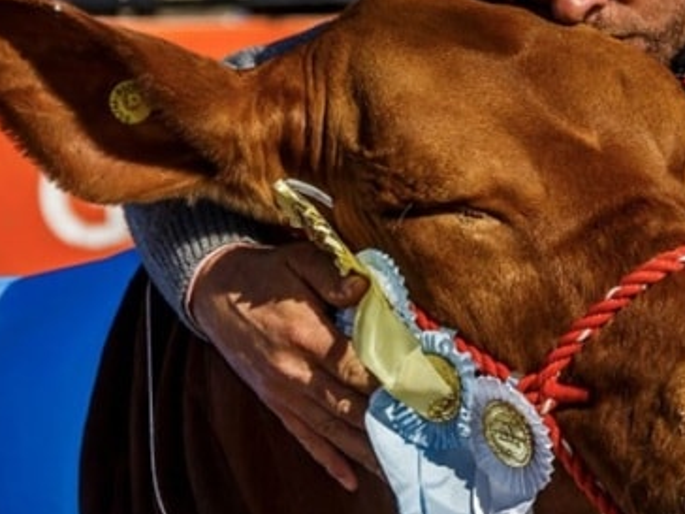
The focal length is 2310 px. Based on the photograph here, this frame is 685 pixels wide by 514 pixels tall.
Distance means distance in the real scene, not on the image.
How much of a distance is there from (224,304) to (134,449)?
36 cm

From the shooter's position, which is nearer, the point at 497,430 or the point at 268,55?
the point at 497,430

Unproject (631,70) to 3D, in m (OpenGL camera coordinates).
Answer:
(0.29, 0.19, -2.30)

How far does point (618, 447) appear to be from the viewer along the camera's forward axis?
82.7 inches

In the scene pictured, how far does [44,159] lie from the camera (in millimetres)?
2410

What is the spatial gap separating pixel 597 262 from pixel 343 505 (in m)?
0.52

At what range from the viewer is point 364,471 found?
2.41 m

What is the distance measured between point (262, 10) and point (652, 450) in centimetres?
775

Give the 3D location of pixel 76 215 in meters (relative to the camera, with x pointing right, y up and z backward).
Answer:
(-1.00, 0.16, -8.73)

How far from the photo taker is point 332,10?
9591 mm

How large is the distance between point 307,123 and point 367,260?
19 cm

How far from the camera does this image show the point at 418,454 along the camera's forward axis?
2251 millimetres

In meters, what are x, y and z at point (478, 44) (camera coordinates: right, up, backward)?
(0.14, 0.21, -2.29)

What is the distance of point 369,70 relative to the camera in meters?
2.32

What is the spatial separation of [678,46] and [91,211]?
20.5 ft

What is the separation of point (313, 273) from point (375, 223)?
12cm

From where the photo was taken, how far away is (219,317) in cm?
248

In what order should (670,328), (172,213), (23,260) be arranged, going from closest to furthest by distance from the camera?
(670,328) → (172,213) → (23,260)

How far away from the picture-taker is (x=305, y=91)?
2378 mm

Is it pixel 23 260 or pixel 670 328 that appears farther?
pixel 23 260

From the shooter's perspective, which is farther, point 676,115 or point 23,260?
point 23,260

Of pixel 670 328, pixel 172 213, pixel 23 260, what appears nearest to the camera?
pixel 670 328

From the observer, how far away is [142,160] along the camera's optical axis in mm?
2410
